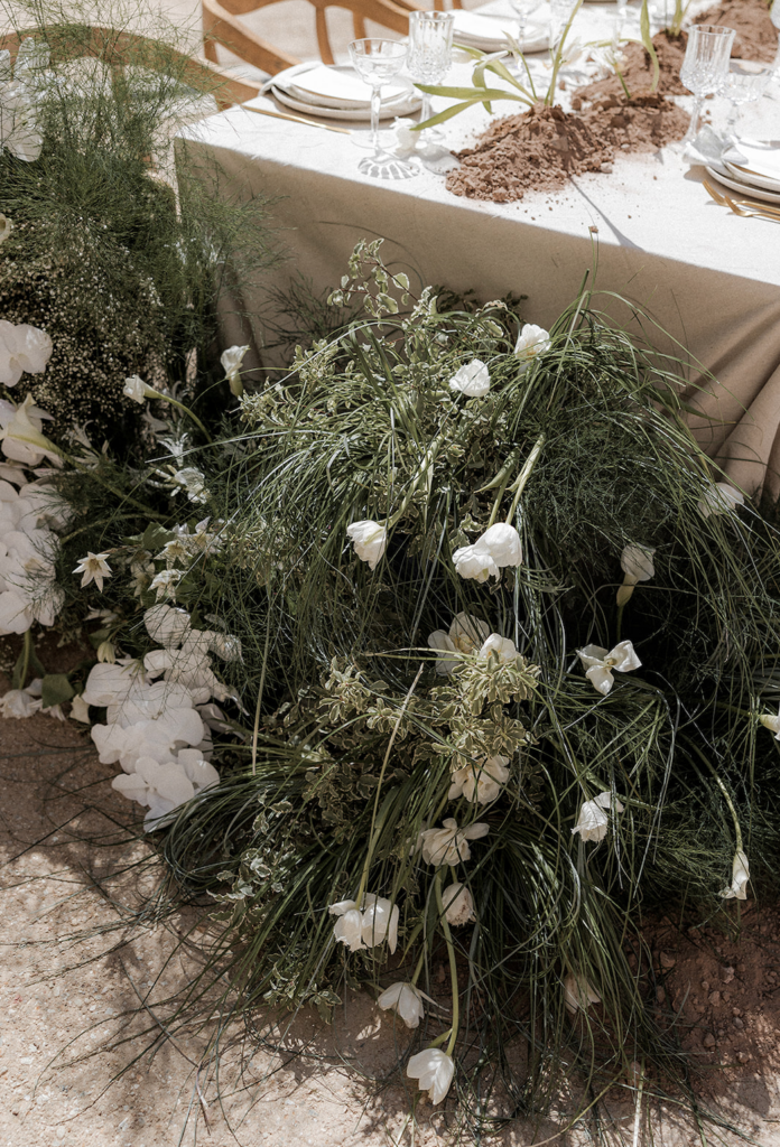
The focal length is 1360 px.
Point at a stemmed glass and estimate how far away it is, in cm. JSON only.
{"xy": [378, 75], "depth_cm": 200.3}
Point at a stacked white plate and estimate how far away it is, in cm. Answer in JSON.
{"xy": [340, 93], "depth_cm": 215.3}
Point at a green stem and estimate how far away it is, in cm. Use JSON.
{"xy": [451, 960], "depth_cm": 155.3}
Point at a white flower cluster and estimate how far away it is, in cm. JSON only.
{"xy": [160, 714], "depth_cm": 184.1}
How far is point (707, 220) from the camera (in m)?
1.893
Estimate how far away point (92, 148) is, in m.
1.865
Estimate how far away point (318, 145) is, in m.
2.070
